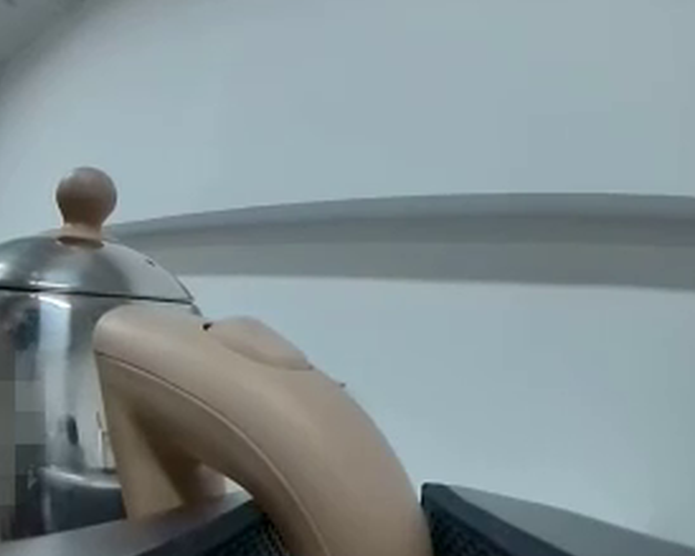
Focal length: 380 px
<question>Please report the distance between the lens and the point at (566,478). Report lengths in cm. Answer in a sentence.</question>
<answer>Along the camera's viewing axis, the point at (566,478) is 69.9cm out.</answer>
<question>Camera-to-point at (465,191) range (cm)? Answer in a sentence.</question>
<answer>From the lens, the point at (465,191) is about 73.8cm away.</answer>
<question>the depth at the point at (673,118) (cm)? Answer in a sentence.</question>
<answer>In this image, the depth of the point at (673,118) is roughly 59.1cm.</answer>
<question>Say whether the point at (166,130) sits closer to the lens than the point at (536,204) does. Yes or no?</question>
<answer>no</answer>
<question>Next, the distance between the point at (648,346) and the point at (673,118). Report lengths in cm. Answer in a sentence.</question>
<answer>As the crow flies, the point at (648,346) to the point at (673,118) is 47.9cm.</answer>
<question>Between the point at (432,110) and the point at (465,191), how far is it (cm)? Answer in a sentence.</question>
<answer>The estimated distance from the point at (432,110) to the point at (465,191) is 21.2cm.</answer>
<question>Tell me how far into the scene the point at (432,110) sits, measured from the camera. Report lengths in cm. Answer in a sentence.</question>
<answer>Measured from the camera, the point at (432,110) is 80.0cm away.</answer>
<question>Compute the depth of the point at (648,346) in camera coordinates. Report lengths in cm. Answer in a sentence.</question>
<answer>Along the camera's viewing axis, the point at (648,346) is 68.1cm out.</answer>
